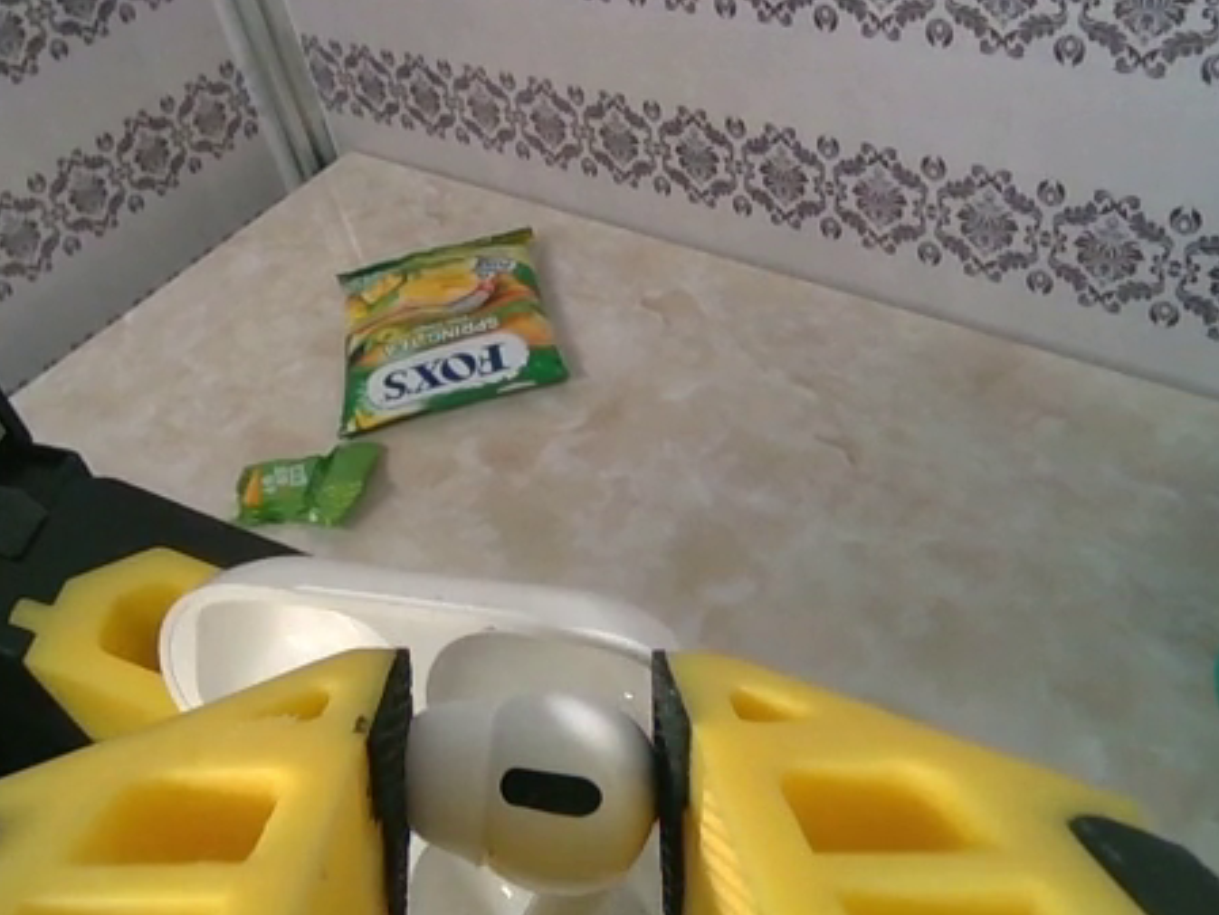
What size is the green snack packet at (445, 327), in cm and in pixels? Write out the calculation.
Actual span ≈ 12.4 cm
Endpoints: (348, 352), (540, 303)
Span in the image = √((540 - 348)² + (352 - 303)²) = 198 px
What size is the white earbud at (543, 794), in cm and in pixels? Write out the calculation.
Actual span ≈ 2.0 cm
Endpoints: (408, 794), (652, 794)
Span in the image = 652 - 408 = 244 px
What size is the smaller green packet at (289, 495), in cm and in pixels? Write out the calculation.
Actual span ≈ 7.2 cm
Endpoints: (239, 507), (366, 478)
Span in the image = √((366 - 239)² + (507 - 478)²) = 130 px
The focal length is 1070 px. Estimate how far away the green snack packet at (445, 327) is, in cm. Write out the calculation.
Distance = focal length × actual span / span in the image = 1070 × 12.4 / 198 = 67.0 cm
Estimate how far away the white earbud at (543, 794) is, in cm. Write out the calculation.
Distance = focal length × actual span / span in the image = 1070 × 2.0 / 244 = 8.8 cm
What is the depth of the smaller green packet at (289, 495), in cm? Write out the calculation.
Distance = focal length × actual span / span in the image = 1070 × 7.2 / 130 = 59.3 cm
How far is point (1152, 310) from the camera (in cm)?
52.7
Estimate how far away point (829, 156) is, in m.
0.601
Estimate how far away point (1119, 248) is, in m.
0.520
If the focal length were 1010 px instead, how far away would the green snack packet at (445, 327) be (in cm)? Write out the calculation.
Distance = focal length × actual span / span in the image = 1010 × 12.4 / 198 = 63.3 cm
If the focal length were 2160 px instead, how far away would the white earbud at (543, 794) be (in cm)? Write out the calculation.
Distance = focal length × actual span / span in the image = 2160 × 2.0 / 244 = 17.7 cm
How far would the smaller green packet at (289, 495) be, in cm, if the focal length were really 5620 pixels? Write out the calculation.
Distance = focal length × actual span / span in the image = 5620 × 7.2 / 130 = 311.3 cm
